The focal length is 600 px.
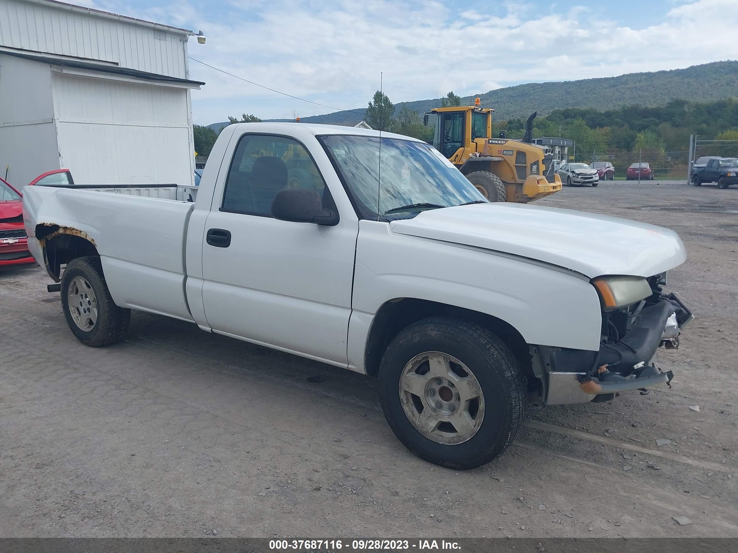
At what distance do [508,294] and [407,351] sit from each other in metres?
0.70

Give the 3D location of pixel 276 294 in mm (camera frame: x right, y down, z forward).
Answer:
(-635, 125, 4145)

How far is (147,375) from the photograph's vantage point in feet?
16.5

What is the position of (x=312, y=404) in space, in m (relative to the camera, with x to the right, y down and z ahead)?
(-0.42, 0.94, 4.45)

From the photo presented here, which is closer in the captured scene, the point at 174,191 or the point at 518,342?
the point at 518,342

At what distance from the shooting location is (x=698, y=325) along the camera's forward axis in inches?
245

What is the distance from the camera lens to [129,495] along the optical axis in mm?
3248

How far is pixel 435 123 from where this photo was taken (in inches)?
775

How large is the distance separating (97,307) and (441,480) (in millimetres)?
3702

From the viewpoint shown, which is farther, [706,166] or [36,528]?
[706,166]

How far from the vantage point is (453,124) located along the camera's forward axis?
18812 mm

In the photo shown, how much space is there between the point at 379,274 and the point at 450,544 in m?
1.53

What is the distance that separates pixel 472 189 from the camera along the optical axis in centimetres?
486

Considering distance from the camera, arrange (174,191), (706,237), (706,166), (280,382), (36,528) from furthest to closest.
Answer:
(706,166) → (706,237) → (174,191) → (280,382) → (36,528)

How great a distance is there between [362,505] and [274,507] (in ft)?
1.50

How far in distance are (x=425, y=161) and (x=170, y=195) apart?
11.2ft

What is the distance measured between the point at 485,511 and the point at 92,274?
13.4 feet

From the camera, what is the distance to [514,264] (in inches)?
126

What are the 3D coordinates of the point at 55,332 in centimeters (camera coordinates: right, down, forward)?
(-322, 58, 620)

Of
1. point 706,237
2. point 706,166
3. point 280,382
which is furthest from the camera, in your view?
point 706,166

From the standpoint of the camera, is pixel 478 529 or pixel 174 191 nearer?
pixel 478 529

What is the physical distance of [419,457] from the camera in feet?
11.9

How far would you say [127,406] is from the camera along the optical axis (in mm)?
4387
